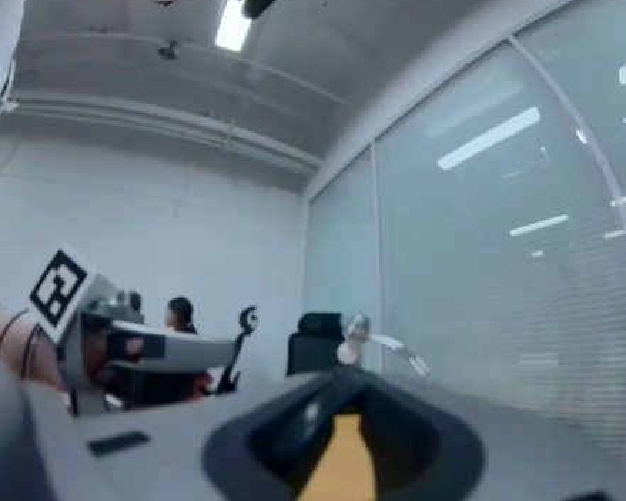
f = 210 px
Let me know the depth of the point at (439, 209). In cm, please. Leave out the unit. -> 89.7
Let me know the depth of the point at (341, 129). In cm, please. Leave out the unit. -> 211.7
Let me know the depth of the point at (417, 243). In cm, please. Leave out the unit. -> 98.8
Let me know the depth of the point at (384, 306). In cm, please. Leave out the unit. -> 110.2
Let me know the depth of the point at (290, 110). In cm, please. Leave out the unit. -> 242.3
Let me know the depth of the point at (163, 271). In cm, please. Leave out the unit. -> 186.3
